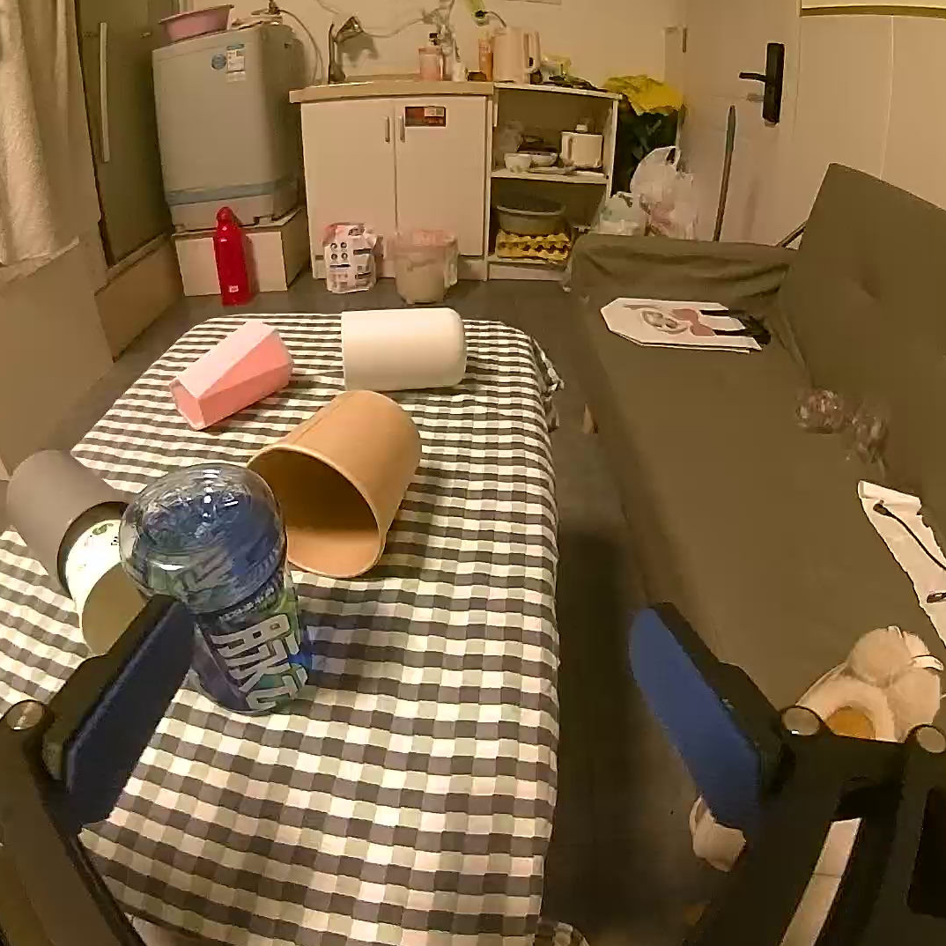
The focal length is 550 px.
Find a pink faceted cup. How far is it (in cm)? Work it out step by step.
Pixel: (235, 375)
Edge pixels: (184, 417), (282, 340)
Apparent span = √((282 − 184)² + (417 − 340)²) = 125 px
True span ≈ 10.6 cm
Depth = focal length × true span / apparent span = 550 × 10.6 / 125 = 46.6 cm
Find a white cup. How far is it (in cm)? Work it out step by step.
Pixel: (407, 349)
Edge pixels: (341, 353), (466, 346)
Apparent span = √((466 − 341)² + (353 − 346)²) = 125 px
True span ≈ 10.2 cm
Depth = focal length × true span / apparent span = 550 × 10.2 / 125 = 44.9 cm
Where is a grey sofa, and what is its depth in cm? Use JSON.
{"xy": [723, 443], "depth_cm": 73.7}
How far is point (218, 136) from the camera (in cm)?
169.3
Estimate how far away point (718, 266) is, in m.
1.087
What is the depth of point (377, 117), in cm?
174.2
